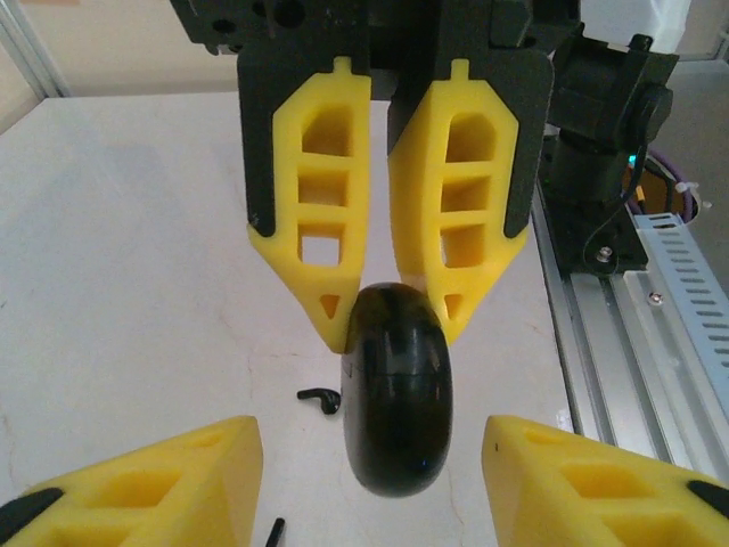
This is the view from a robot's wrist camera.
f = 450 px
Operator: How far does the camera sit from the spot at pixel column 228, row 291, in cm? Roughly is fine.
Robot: About 39 cm from the camera.
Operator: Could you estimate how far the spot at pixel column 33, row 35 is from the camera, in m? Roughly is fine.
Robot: 0.68 m, roughly.
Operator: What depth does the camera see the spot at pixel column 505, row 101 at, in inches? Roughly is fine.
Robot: 4 in, roughly.
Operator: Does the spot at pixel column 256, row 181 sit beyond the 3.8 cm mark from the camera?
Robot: Yes.
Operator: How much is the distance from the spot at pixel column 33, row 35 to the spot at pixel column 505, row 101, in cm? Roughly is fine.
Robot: It's about 86 cm.
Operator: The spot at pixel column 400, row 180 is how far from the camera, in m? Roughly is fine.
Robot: It's 0.13 m away.
